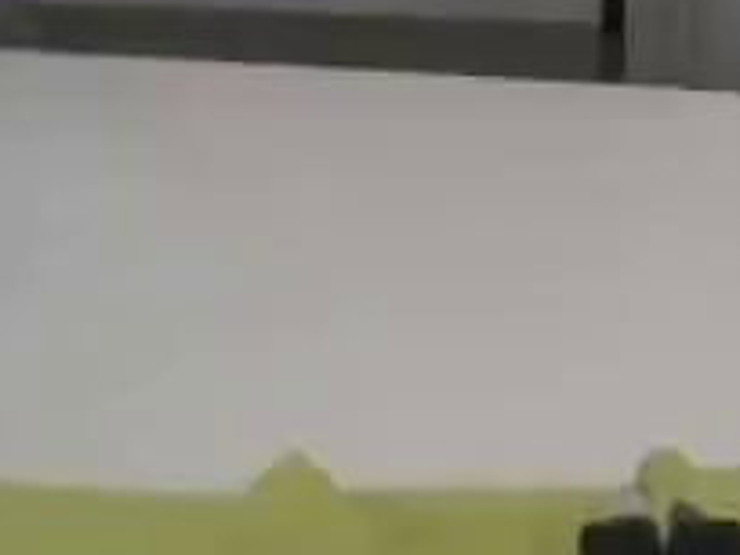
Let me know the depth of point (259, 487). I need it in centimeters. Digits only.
32.9
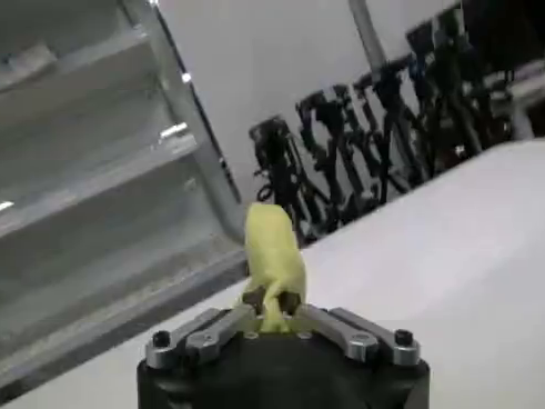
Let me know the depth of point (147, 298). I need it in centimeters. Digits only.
100.9
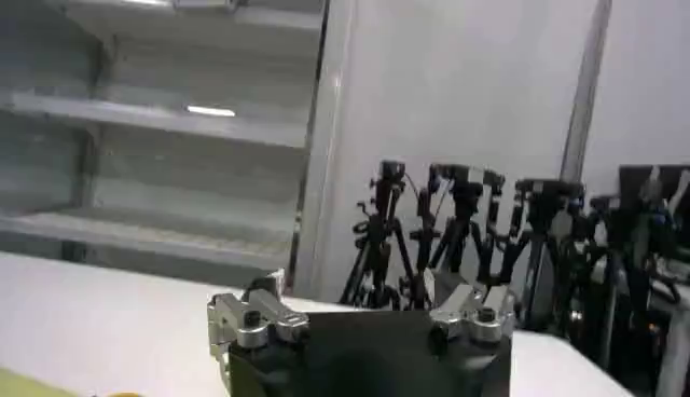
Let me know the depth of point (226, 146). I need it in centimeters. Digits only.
138.3
